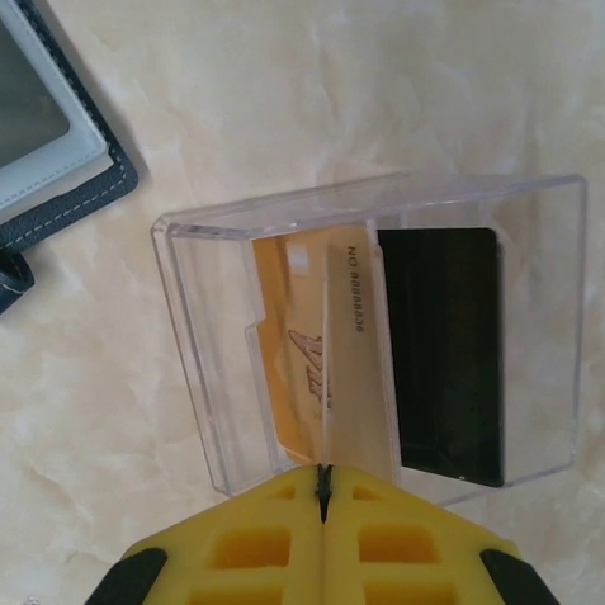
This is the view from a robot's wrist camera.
Bucketing x into two bins where bin 0 is the right half, which does the black card at x=449, y=351 fall in, column 1 or column 0? Column 0.
Turned upside down by a half turn, would the image show the black card at x=449, y=351 in its right half? No.
